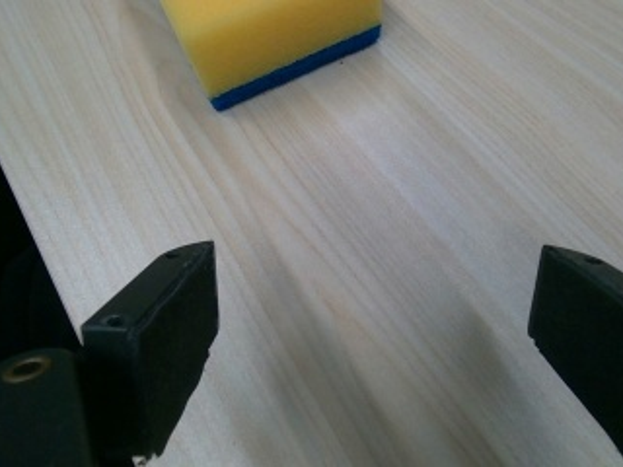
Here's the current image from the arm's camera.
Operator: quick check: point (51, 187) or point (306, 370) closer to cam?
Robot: point (306, 370)
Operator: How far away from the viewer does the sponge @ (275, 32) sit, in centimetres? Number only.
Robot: 14
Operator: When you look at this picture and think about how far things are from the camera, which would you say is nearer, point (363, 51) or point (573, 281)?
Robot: point (573, 281)
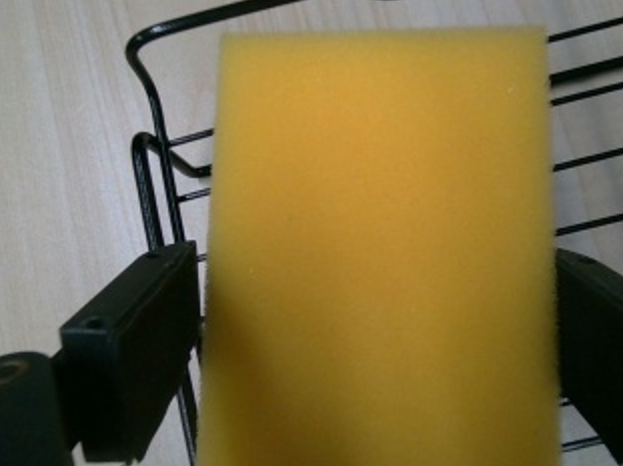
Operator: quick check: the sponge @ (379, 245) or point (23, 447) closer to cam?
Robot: point (23, 447)
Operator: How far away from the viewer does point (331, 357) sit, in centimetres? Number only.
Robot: 7
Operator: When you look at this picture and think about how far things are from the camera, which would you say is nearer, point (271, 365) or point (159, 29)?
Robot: point (271, 365)
